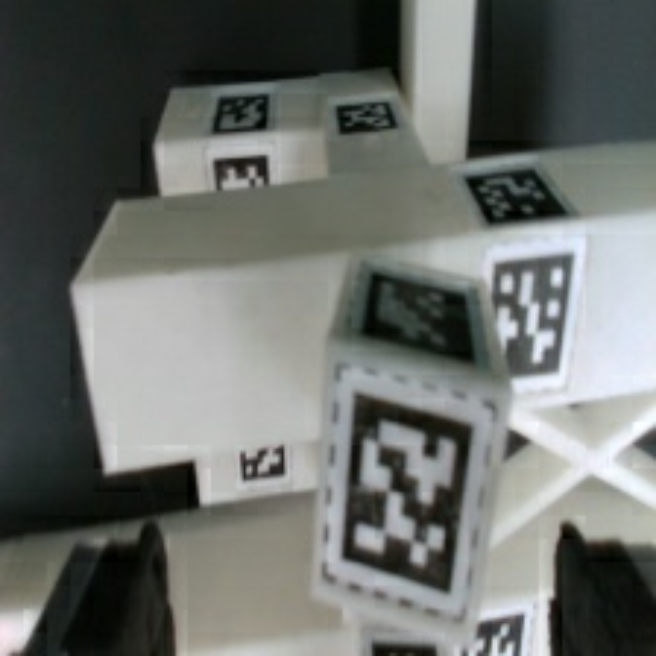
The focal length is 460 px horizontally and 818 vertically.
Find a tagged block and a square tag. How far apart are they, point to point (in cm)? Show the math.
Tagged block: at (417, 402), depth ≈ 7.8 cm
Square tag: at (534, 288), depth ≈ 11.4 cm
Difference across the image ≈ 3.7 cm
Depth difference = 11.4 − 7.8 = 3.6 cm
Total distance = √(difference across the image² + depth difference²) = √(3.7² + 3.6²) = 5.2 cm
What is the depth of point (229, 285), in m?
0.108
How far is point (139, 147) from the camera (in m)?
0.200
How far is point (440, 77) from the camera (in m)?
0.166
